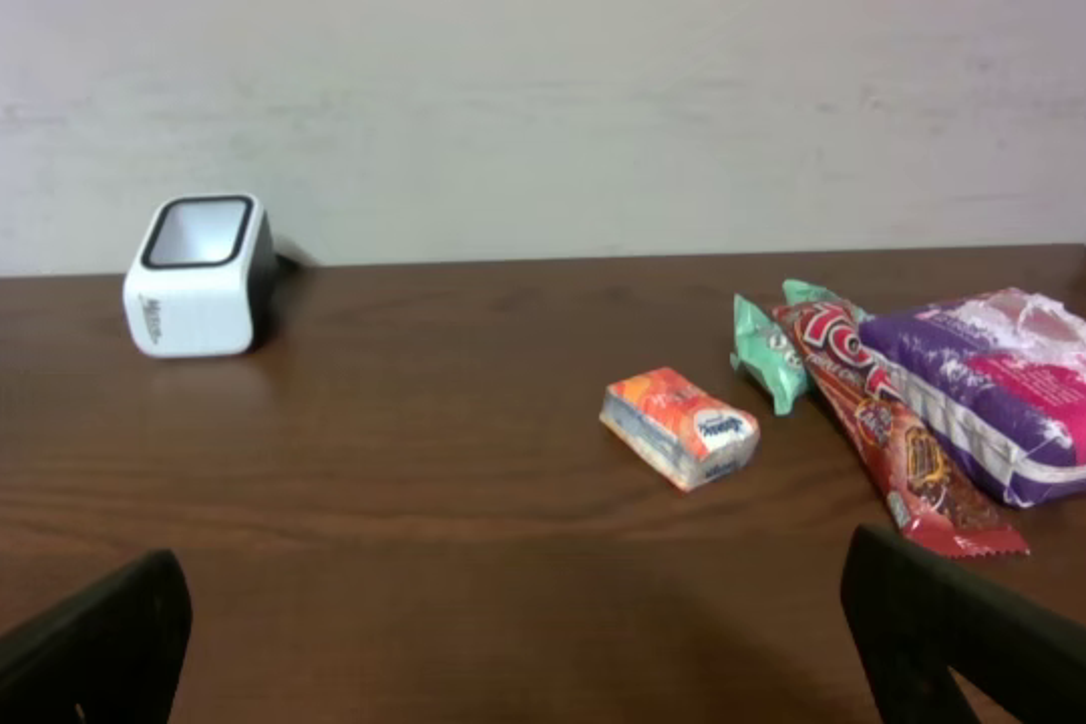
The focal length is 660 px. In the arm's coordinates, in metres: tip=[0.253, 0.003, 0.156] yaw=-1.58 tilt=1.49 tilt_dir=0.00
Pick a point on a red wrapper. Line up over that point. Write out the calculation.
Red wrapper: at (944, 513)
Spot straight below the gripper: below the picture
Offset right in the picture ~ 0.205 m
Offset up in the picture ~ 0.171 m
Picture right, in the arm's axes = (cos(yaw), sin(yaw)) = (cos(-1.58), sin(-1.58)) = (-0.009, -1.000)
Picture up, in the arm's axes = (-sin(yaw), cos(yaw)) = (1.000, -0.009)
Move = offset right * picture right + offset up * picture up = 0.205 * (-0.009, -1.000) + 0.171 * (1.000, -0.009) = (0.169, -0.207) m
Target = tip + move = (0.253, 0.003) + (0.169, -0.207) = (0.422, -0.204) m
Distance to move = sqrt(0.169**2 + (-0.207)**2) = 0.267 m
Lined up already (within 0.02 m)? 0.267 >= 0.02, so no
